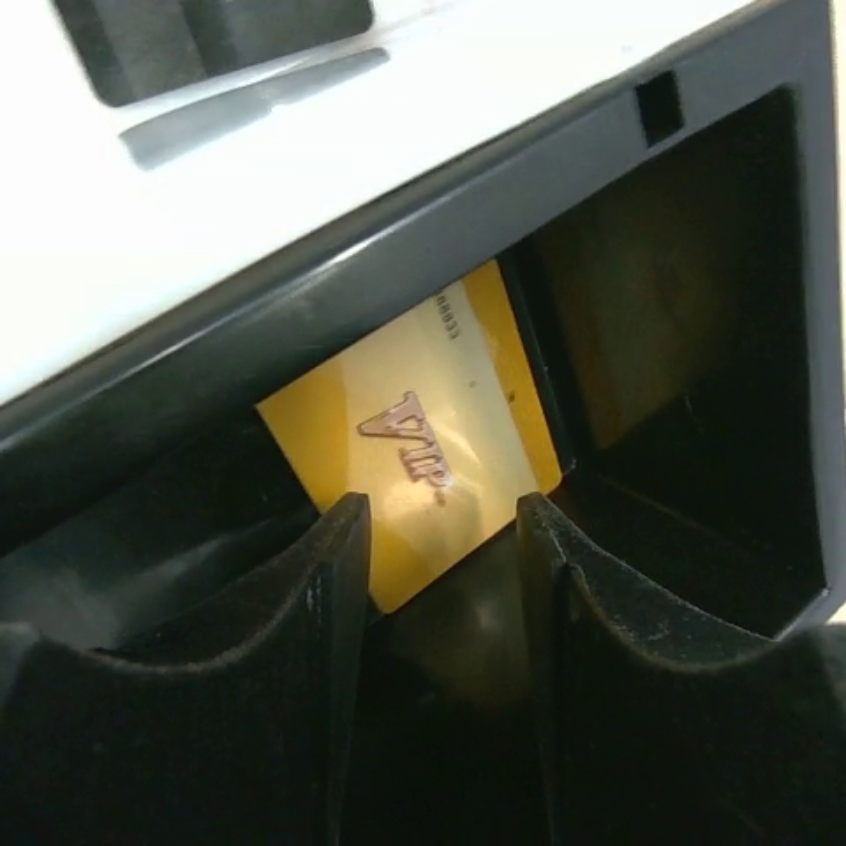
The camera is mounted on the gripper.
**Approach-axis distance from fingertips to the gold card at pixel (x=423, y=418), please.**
Looks like 2.4 cm.

